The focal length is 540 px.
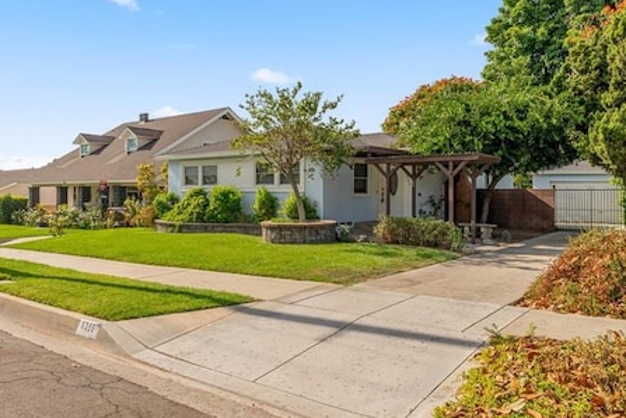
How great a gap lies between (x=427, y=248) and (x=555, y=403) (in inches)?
441

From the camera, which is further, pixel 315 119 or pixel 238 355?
pixel 315 119

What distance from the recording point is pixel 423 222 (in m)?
15.8

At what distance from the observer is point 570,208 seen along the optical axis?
27.5m

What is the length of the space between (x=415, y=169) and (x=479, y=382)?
1573 cm

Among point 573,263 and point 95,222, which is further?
point 95,222

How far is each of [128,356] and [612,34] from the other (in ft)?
56.2

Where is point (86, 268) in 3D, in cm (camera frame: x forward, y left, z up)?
(1245, 529, -139)

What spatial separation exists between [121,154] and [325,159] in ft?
62.9

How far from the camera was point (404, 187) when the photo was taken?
71.5ft

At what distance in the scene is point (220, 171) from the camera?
22317 millimetres

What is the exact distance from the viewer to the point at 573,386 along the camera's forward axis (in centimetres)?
397

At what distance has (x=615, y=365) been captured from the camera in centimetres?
420

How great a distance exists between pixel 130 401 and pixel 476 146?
1671cm

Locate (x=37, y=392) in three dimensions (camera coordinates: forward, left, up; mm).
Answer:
(5090, 2617, -1732)

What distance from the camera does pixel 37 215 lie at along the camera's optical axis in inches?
1218

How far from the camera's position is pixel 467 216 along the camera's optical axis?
23226 mm

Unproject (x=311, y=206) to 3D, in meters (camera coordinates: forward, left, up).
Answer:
(18.94, 0.07, 0.08)

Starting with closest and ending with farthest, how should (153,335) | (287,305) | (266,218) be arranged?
1. (153,335)
2. (287,305)
3. (266,218)

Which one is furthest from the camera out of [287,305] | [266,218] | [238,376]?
[266,218]

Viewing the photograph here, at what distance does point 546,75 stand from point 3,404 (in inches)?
1066

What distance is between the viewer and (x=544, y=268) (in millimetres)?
12038

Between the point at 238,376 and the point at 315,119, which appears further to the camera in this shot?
the point at 315,119
